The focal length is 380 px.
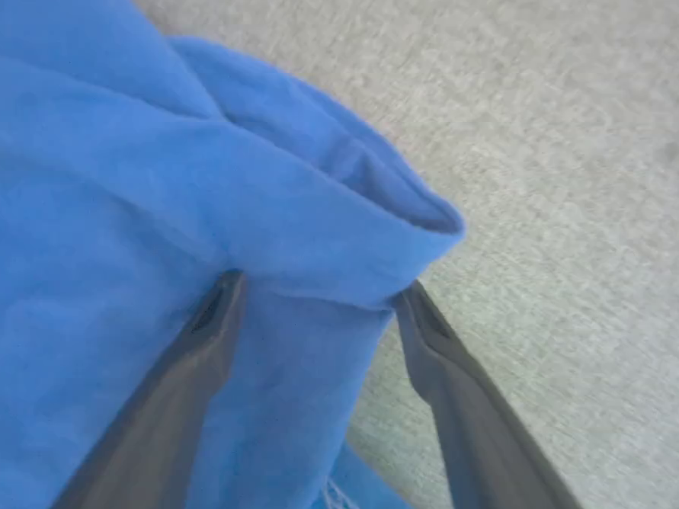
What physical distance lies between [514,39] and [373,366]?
101 millimetres

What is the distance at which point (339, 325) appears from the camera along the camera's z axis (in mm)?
102

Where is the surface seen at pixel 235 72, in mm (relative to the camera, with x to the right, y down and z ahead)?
(-26, -45, 90)

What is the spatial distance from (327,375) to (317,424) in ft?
0.044

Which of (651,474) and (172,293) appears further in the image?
(651,474)

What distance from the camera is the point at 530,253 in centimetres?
11.5

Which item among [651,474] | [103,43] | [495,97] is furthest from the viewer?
[651,474]

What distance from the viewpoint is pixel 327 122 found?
3.73 inches

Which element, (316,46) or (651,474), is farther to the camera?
(651,474)

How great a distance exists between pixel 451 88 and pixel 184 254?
0.086 metres

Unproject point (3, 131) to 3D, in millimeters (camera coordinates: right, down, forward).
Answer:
(-82, -30, 82)

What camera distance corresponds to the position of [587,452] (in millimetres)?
126

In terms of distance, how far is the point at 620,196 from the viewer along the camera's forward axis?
0.117 m

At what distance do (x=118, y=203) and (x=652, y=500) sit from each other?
0.636ft

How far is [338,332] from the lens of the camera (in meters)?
0.102

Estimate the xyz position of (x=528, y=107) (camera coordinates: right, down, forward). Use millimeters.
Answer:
(53, -42, 110)

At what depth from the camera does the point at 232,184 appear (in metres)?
0.091

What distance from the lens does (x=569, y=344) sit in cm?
12.0

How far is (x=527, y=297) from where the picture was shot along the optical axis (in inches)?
4.58

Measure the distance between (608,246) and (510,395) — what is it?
0.053 m

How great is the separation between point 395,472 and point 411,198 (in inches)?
3.30

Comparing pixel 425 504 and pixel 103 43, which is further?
pixel 425 504

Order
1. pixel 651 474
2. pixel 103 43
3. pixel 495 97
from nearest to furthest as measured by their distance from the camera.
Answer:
pixel 103 43 < pixel 495 97 < pixel 651 474
